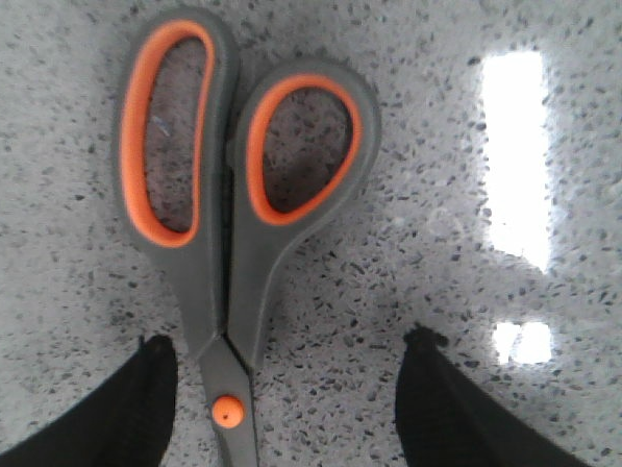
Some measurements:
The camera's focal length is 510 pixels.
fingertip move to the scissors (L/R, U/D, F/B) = left by 1 inch / up by 0 inches / forward by 2 inches
